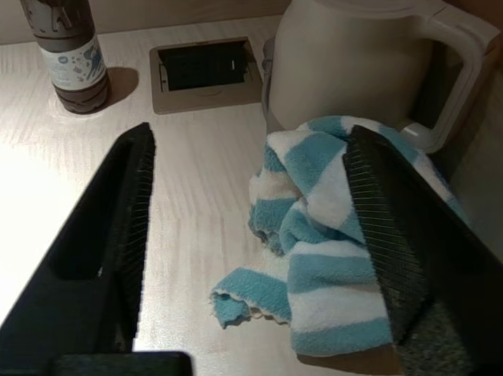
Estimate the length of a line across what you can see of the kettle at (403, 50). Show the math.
Physical span ≈ 17.3 cm
Opposite edges: (277, 33), (494, 63)
Apparent span = √((494 − 277)² + (63 − 33)²) = 219 px
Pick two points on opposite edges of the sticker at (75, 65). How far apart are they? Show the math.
Physical span ≈ 5.8 cm
Opposite edges: (50, 71), (103, 59)
Apparent span = √((103 − 50)² + (71 − 59)²) = 54 px
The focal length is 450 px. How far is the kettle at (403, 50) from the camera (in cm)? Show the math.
Distance from the camera = focal length × physical span ÷ apparent span = 450 × 17.3 ÷ 219 = 35.5 cm
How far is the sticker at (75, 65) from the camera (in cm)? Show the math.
Distance from the camera = focal length × physical span ÷ apparent span = 450 × 5.8 ÷ 54 = 48.3 cm
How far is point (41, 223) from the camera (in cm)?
44.6
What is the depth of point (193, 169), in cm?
48.1
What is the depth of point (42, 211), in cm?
45.4
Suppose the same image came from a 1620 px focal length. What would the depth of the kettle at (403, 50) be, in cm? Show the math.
Distance from the camera = focal length × physical span ÷ apparent span = 1620 × 17.3 ÷ 219 = 128.0 cm
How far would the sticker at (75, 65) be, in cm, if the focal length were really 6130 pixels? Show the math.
Distance from the camera = focal length × physical span ÷ apparent span = 6130 × 5.8 ÷ 54 = 658.4 cm
